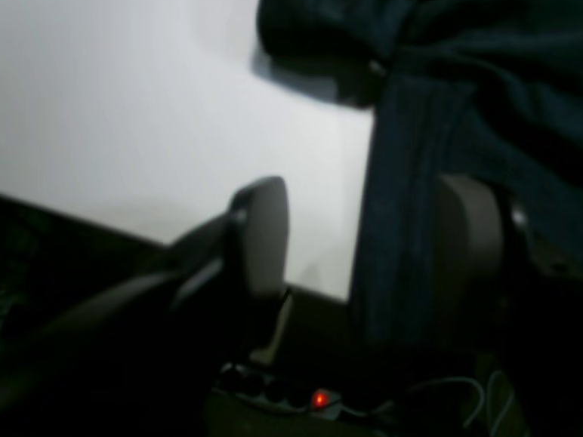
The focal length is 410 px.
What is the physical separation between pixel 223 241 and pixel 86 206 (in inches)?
3.02

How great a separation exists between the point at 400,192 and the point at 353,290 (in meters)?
0.037

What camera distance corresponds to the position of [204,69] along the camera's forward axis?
154 millimetres

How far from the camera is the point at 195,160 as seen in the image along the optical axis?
14.5cm

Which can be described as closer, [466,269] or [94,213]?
[466,269]

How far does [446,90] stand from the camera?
0.459ft

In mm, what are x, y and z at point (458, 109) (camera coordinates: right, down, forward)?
(59, -39, 138)

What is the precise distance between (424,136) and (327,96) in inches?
1.47

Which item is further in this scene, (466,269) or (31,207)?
(31,207)

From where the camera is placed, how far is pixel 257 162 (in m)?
0.143

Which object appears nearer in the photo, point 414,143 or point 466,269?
point 466,269

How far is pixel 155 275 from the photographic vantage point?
3.20 inches

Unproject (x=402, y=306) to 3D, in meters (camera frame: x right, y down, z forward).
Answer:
(0.036, 0.028, 0.127)

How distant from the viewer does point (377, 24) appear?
140mm

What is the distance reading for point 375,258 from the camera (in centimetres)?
13.0

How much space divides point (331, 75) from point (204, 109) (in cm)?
4.6

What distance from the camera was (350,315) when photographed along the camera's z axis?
0.129m

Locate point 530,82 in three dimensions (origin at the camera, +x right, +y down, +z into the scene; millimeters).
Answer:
(86, -49, 136)

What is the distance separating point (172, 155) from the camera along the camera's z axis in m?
0.146

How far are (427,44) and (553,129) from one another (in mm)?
54

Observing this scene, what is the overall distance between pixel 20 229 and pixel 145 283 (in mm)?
924
